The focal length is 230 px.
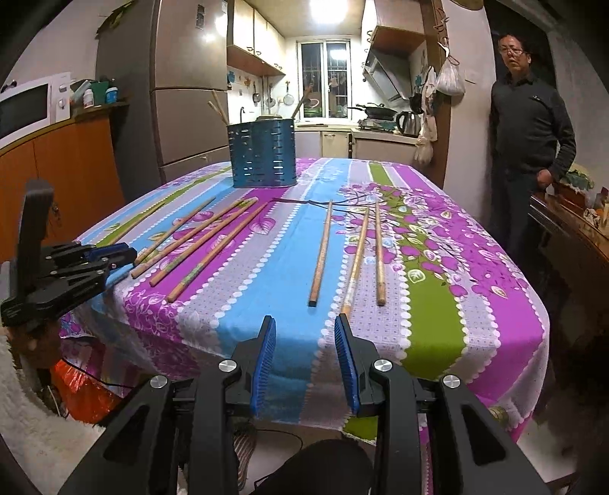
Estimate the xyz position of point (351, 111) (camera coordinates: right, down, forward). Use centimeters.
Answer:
(71.4, -221.1, 294.0)

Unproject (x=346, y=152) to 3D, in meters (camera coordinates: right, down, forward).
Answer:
(0.560, -1.374, 2.749)

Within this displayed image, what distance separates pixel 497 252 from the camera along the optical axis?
226mm

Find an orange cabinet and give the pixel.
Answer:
(65, 160)

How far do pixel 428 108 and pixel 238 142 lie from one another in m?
1.324

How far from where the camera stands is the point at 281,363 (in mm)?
157

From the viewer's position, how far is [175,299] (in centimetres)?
18.1

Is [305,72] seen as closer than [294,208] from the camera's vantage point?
No

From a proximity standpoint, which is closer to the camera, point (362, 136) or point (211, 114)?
point (211, 114)

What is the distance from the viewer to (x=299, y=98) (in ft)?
9.539

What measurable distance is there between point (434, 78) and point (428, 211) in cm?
131.2

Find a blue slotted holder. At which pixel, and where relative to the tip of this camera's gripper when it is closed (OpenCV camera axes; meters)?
[263,156], offset (-0.081, -0.242, 0.302)

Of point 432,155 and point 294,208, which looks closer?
point 294,208

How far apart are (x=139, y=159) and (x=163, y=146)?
0.172 meters

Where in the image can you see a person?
[529, 126]

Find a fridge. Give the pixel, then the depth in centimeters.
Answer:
[183,95], 76.8 centimeters

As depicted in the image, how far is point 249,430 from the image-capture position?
0.627m

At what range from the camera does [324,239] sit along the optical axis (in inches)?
10.19

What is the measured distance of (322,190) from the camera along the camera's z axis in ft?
1.381

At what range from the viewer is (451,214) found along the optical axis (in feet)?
1.068

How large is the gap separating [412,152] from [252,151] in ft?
4.656
